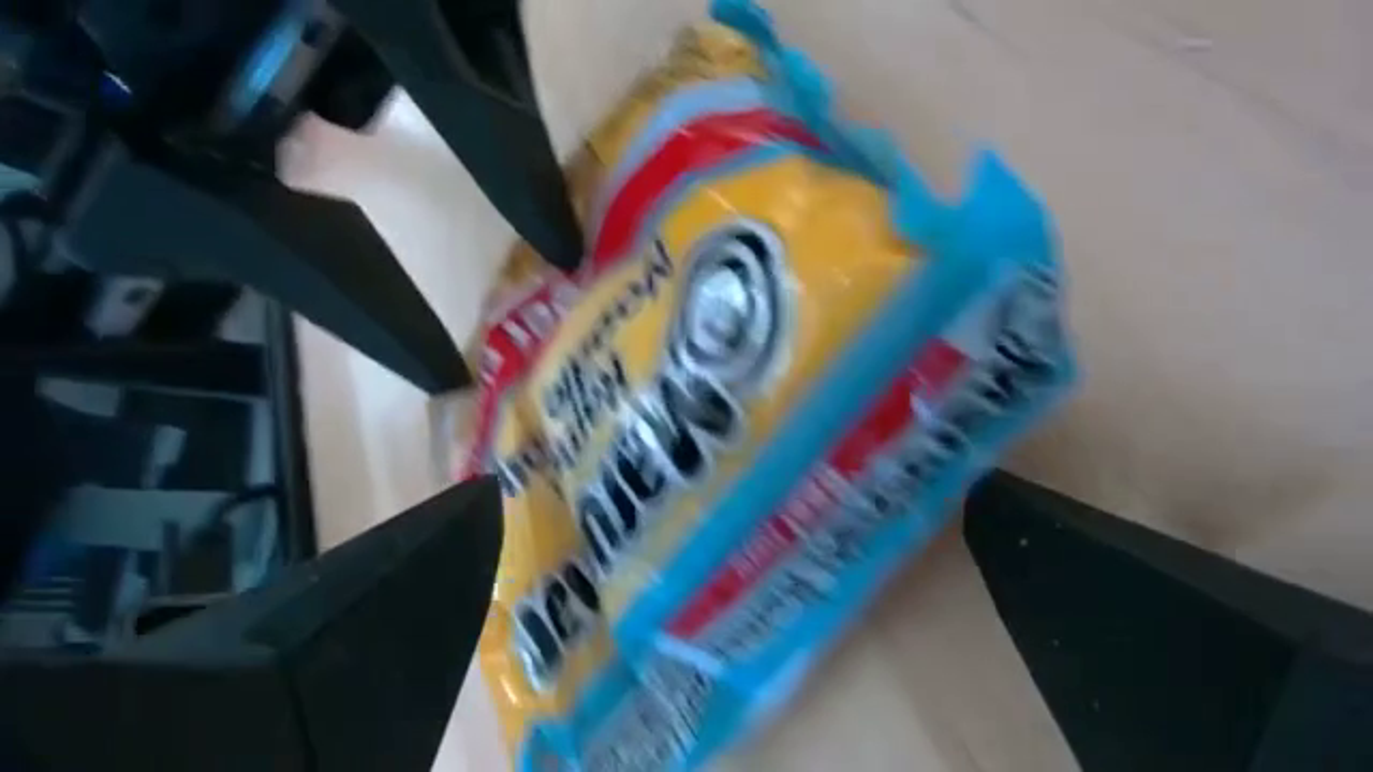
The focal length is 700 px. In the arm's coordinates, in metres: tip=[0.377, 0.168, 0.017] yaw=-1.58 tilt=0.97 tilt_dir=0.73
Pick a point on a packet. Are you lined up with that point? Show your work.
Packet: pixel (760, 389)
Going straight down, the gripper lands at: (750, 506)
Error right in the picture ≈ 0.014 m
Error up in the picture ≈ 0.013 m
Picture right, in the arm's axes = (cos(yaw), sin(yaw)) = (cos(-1.58), sin(-1.58)) = (-0.009, -1.000)
Picture up, in the arm's axes = (-sin(yaw), cos(yaw)) = (1.000, -0.009)
Move = error right × picture right + error up × picture up = 0.014 × (-0.009, -1.000) + 0.013 × (1.000, -0.009) = (0.013, -0.014) m
New position = tip + move = (0.377, 0.168) + (0.013, -0.014) = (0.390, 0.154) m
Distance to move = √(0.013² + (-0.014)²) = 0.019 m
Lined up (within 0.02 m)? 0.019 < 0.02, so yes
